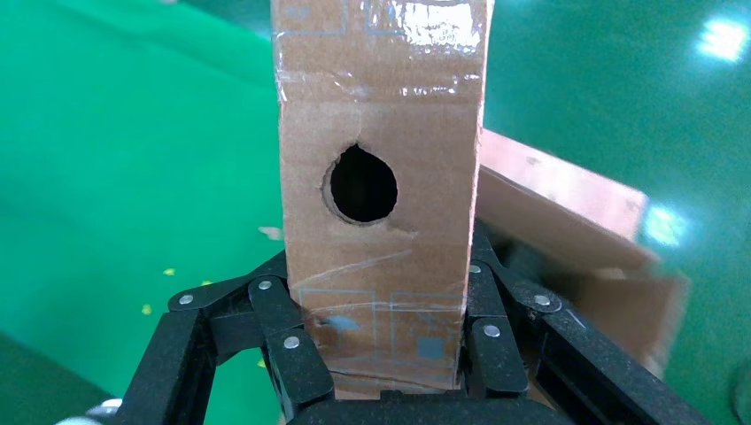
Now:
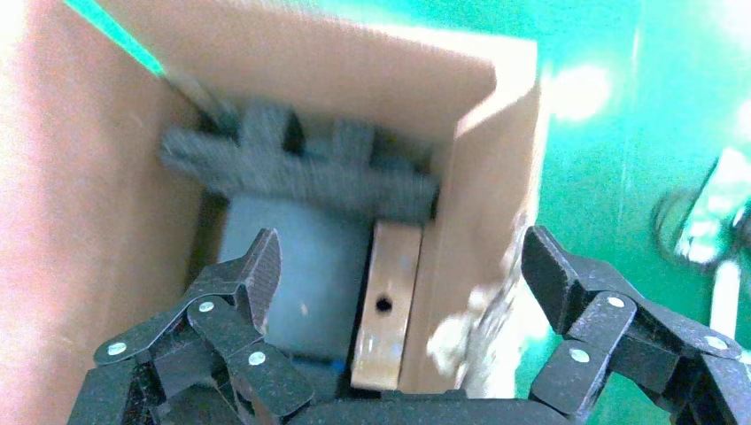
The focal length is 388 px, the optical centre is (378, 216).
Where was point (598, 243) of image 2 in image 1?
[672, 380]
